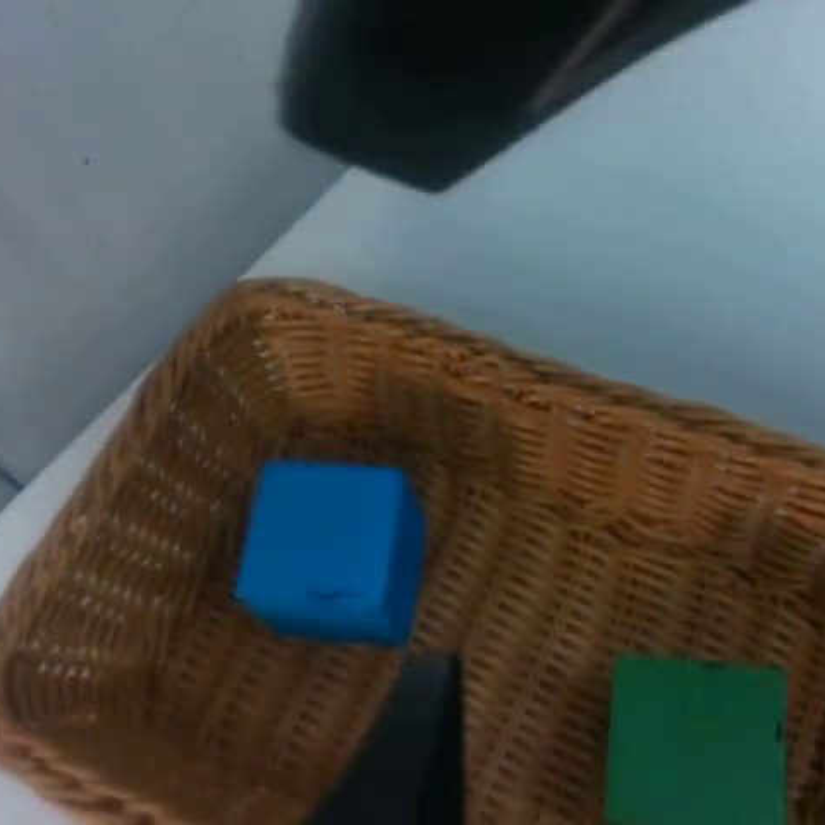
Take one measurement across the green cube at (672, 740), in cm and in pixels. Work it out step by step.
True size: about 5.0 cm
Edges: (609, 740), (786, 740)
Apparent size = 786 - 609 = 177 px
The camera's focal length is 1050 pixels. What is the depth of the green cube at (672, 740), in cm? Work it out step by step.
Distance from the camera = focal length * true size / apparent size = 1050 * 5.0 / 177 = 29.7 cm
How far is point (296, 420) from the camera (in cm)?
42.4
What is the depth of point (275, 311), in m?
0.394
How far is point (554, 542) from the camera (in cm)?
39.3
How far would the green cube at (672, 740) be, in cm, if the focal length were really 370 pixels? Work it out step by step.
Distance from the camera = focal length * true size / apparent size = 370 * 5.0 / 177 = 10.5 cm
